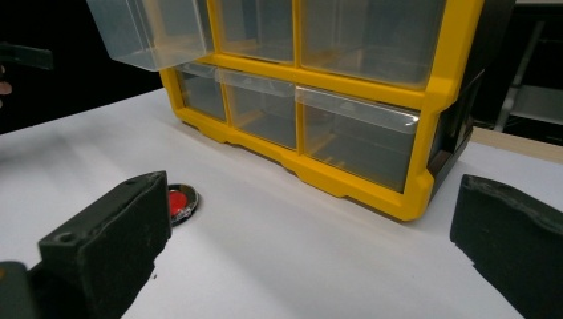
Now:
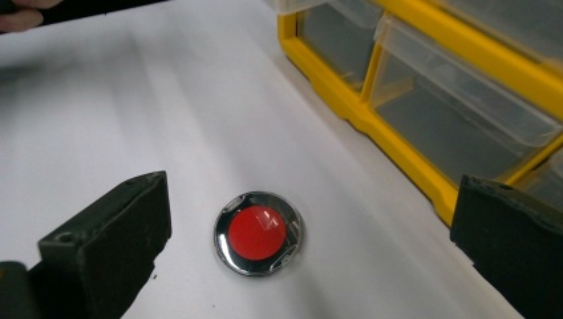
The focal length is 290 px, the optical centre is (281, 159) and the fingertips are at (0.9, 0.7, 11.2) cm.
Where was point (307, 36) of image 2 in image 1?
[192, 105]
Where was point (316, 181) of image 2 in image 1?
[210, 175]
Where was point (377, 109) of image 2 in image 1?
[241, 127]
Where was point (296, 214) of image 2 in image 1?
[195, 192]
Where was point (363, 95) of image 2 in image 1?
[228, 122]
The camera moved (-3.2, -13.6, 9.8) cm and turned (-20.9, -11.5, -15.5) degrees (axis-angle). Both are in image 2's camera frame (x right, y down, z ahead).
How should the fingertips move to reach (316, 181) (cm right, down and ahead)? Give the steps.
Same point in image 1: (210, 175)
Lens distortion: small
Without the rotation = (210, 175) rotated by (20.9, 11.5, 15.5) degrees = (280, 56)
Shift in y = 56 - 181 = -125 px
Pixels from centre = 56 - 159 = -103 px
Depth = (focal length * move down - pixels from centre * move ahead) / shift = (290 * (-13.6) - (-103) * 9.8) / (-125) = (-3944 - (-1009.4)) / (-125) = -2934.6 / (-125) = 23.5 cm
Right of the camera = (x - centre x) * depth / focal length = (316 - 281) * 23.5 / 290 = 2.8 cm
Down from the camera = (y - centre y) * depth / focal length = (181 - 159) * 23.5 / 290 = 1.8 cm
From the fingertips = (right, down, depth) - fingertips = (2.8, 1.8, 23.5) - (0.9, 0.7, 11.2) = (1.9, 1.1, 12.3) cm
Would closing now pinch that exact spot? no
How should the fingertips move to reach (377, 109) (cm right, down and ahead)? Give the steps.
Same point in image 1: (241, 127)
Lens distortion: small
Without the rotation = (241, 127) rotated by (20.9, 11.5, 15.5) degrees = (325, 9)
Shift in y = 9 - 109 = -100 px
Pixels from centre = 9 - 159 = -150 px
Depth = (focal length * move down - pixels from centre * move ahead) / shift = (290 * (-13.6) - (-150) * 9.8) / (-100) = (-3944 - (-1470)) / (-100) = -2474 / (-100) = 24.7 cm
Right of the camera = (x - centre x) * depth / focal length = (377 - 281) * 24.7 / 290 = 8.2 cm
Down from the camera = (y - centre y) * depth / focal length = (109 - 159) * 24.7 / 290 = -4.3 cm
From the fingertips = (right, down, depth) - fingertips = (8.2, -4.3, 24.7) - (0.9, 0.7, 11.2) = (7.3, -5.0, 13.5) cm
Would closing now pinch that exact spot? no
